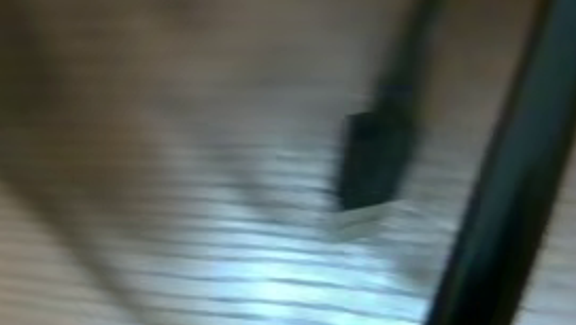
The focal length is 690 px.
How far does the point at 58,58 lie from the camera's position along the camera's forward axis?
176mm

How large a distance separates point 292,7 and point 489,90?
46mm

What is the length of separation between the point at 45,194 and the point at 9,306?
40 mm

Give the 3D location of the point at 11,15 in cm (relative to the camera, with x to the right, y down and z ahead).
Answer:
(-7.2, -3.8, 17.7)

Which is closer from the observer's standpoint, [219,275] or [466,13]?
[466,13]

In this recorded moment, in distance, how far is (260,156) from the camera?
0.167 meters

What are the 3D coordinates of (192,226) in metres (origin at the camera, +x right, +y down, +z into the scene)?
(-0.025, 0.016, 0.175)

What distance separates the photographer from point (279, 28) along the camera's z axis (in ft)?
0.524

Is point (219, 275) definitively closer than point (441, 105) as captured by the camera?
No

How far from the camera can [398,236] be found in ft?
0.533

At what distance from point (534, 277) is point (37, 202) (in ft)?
0.420

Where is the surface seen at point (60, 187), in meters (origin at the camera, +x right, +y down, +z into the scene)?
(-0.063, 0.007, 0.183)

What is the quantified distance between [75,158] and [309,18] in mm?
72

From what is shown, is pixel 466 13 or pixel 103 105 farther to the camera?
pixel 103 105

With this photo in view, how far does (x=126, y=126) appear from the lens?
174 millimetres

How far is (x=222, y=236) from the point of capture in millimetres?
174

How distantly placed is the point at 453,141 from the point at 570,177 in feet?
0.080

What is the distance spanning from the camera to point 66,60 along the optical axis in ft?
0.574

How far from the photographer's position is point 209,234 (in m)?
0.175

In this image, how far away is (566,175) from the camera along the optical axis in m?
0.150

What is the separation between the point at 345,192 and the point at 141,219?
5.5cm
